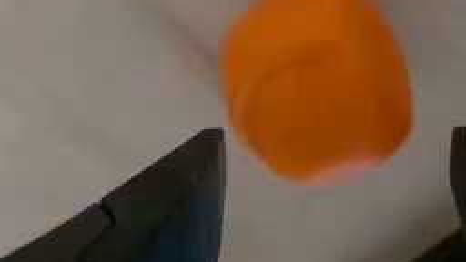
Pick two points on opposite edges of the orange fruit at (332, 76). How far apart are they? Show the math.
Real size ≈ 3.6 cm
Endpoints: (227, 105), (403, 58)
Apparent size = √((403 − 227)² + (105 − 58)²) = 182 px
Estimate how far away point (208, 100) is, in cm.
14.9
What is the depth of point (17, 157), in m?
0.158
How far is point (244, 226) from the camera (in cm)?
16.8
